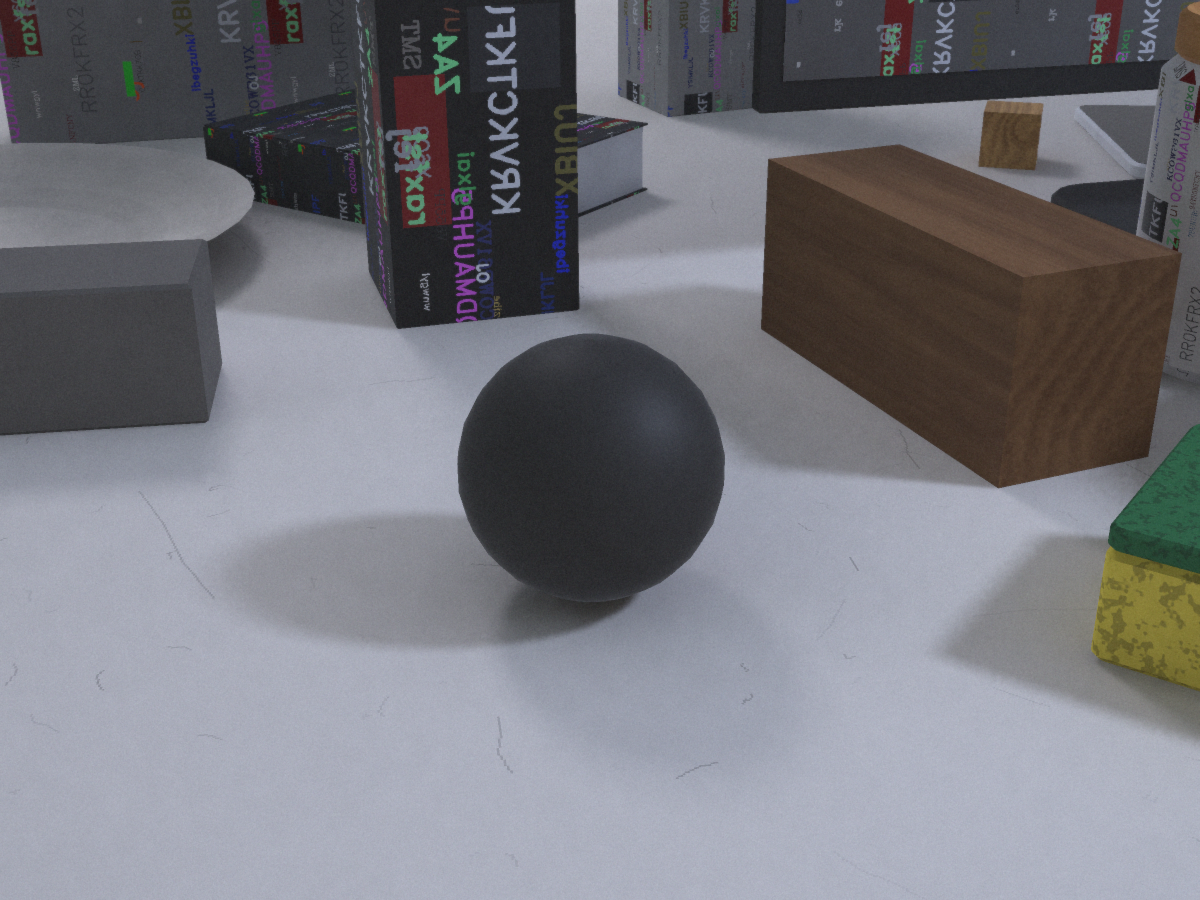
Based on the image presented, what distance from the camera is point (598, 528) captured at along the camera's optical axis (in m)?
0.339

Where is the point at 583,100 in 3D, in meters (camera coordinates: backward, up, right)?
(-0.934, 0.221, -0.010)

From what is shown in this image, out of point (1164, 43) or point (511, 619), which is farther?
point (1164, 43)

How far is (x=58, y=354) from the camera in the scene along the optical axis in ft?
1.510

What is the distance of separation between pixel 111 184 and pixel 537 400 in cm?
44.2

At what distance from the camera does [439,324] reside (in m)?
0.560

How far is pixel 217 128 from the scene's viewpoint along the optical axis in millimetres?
720

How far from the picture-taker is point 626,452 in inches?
13.26

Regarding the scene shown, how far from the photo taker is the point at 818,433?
468 millimetres

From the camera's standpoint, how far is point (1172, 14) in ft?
1.914

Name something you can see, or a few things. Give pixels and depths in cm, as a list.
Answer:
- ball (590, 467): 33.5 cm

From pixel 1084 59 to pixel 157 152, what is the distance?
432 millimetres

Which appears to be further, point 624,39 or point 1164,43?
point 624,39

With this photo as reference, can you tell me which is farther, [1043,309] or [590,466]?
[1043,309]

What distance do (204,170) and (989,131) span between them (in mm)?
397

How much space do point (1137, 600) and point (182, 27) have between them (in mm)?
657

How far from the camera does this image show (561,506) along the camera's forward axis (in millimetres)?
337

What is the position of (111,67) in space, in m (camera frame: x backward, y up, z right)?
(-0.818, 0.212, -0.271)
